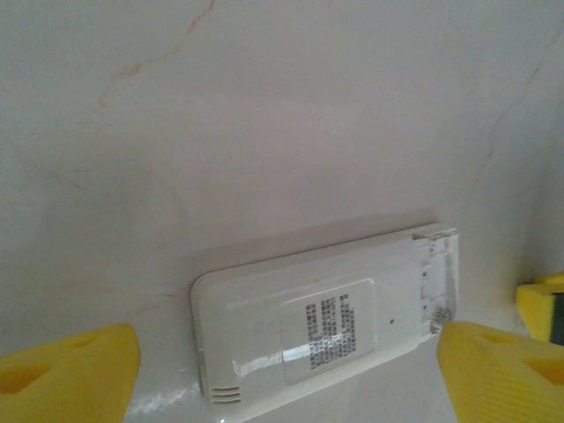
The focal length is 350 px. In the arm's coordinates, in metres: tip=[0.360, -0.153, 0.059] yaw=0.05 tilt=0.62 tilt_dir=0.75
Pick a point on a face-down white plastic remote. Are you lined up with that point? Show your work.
Face-down white plastic remote: at (265, 308)
Going straight down, the gripper lands at: (253, 312)
Gap right in the picture ≈ 0.005 m
Gap up in the picture ≈ 0.001 m
Picture right, in the arm's axes = (cos(yaw), sin(yaw)) = (cos(0.05), sin(0.05)) = (0.999, 0.050)
Picture up, in the arm's axes = (-sin(yaw), cos(yaw)) = (-0.050, 0.999)
Move = gap right × picture right + gap up × picture up = 0.005 × (0.999, 0.050) + 0.001 × (-0.050, 0.999) = (0.005, 0.001) m
Goal = tip + move = (0.360, -0.153) + (0.005, 0.001) = (0.365, -0.152) m
Length of the move = √(0.005² + 0.001²) = 0.005 m
Lined up (within 0.02 m)? 0.005 < 0.02, so yes
